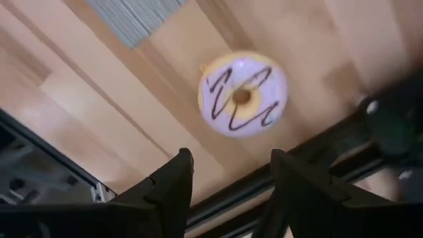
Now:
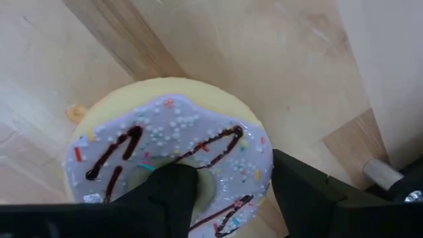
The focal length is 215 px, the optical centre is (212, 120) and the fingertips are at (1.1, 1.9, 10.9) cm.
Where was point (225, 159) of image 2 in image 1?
[265, 82]
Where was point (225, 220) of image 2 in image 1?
[266, 115]
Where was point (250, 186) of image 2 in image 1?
[277, 96]
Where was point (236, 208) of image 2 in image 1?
[271, 108]
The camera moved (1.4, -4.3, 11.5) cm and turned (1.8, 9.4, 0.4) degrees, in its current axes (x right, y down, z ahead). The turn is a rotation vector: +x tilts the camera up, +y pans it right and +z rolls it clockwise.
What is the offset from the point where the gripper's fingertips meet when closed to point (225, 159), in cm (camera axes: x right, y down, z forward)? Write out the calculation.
Match in image 1: (265, 82)
Lens distortion: small
Without the rotation = (265, 82) rotated by (-1.8, -9.4, -0.4) degrees = (228, 90)
Parallax in y = 90 − 159 = -69 px
Pixels from centre = 90 − 120 = -30 px
Depth = (focal length × move down − pixels from centre × move ahead) / parallax = (215 × (-4.3) − (-30) × 11.5) / (-69) = (-924.5 − (-345)) / (-69) = -579.5 / (-69) = 8.4 cm
Right of the camera = (x − centre x) × depth / focal length = (225 − 212) × 8.4 / 215 = 0.5 cm
Down from the camera = (y − centre y) × depth / focal length = (159 − 120) × 8.4 / 215 = 1.5 cm
Offset = (right, down, depth) − fingertips = (0.5, 1.5, 8.4) − (1.1, 1.9, 10.9) = (-0.6, -0.4, -2.5) cm
If I closed now, would that point be between the fingertips? maybe
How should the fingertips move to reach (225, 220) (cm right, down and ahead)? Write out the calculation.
Match in image 1: (266, 115)
Lens distortion: small
Without the rotation = (266, 115) rotated by (-1.8, -9.4, -0.4) degrees = (230, 122)
Parallax in y = 122 − 220 = -98 px
Pixels from centre = 122 − 120 = 2 px
Depth = (focal length × move down − pixels from centre × move ahead) / parallax = (215 × (-4.3) − 2 × 11.5) / (-98) = (-924.5 − 23) / (-98) = -947.5 / (-98) = 9.7 cm
Right of the camera = (x − centre x) × depth / focal length = (225 − 212) × 9.7 / 215 = 0.6 cm
Down from the camera = (y − centre y) × depth / focal length = (220 − 120) × 9.7 / 215 = 4.5 cm
Offset = (right, down, depth) − fingertips = (0.6, 4.5, 9.7) − (1.1, 1.9, 10.9) = (-0.5, 2.6, -1.2) cm
If I closed now, would that point be between the fingertips? no
